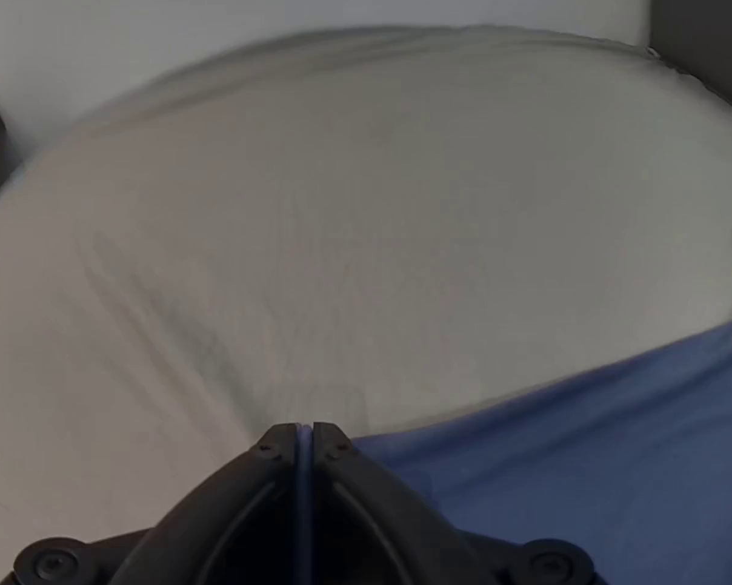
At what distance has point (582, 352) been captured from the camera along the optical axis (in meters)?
0.176

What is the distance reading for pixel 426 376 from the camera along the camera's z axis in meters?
0.176

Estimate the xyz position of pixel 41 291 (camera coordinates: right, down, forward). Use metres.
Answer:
(-0.314, 0.003, 0.233)

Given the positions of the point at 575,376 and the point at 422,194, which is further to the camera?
the point at 422,194

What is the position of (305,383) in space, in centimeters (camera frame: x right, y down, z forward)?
(-3.1, 4.9, 17.8)

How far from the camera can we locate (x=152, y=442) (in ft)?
0.505

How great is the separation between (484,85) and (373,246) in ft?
1.218

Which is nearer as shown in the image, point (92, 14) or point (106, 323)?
point (106, 323)

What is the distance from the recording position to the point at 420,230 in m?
0.245

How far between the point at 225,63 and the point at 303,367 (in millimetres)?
783

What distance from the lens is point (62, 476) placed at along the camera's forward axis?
13.3 cm

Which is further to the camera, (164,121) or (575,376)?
(164,121)

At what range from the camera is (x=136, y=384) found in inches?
6.95

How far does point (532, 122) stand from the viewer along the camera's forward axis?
0.350 metres

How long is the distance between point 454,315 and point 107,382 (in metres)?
0.224

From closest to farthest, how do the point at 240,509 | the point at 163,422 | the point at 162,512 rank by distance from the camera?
the point at 240,509 → the point at 162,512 → the point at 163,422

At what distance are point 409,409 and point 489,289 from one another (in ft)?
0.299

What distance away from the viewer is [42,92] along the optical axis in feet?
1.933

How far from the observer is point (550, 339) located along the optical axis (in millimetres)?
184

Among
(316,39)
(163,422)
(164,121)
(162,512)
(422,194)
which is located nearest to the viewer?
(162,512)

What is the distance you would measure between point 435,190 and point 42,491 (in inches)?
14.31

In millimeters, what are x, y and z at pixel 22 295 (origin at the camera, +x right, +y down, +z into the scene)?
(-351, 8, 232)

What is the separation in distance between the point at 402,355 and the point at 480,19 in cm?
103.0
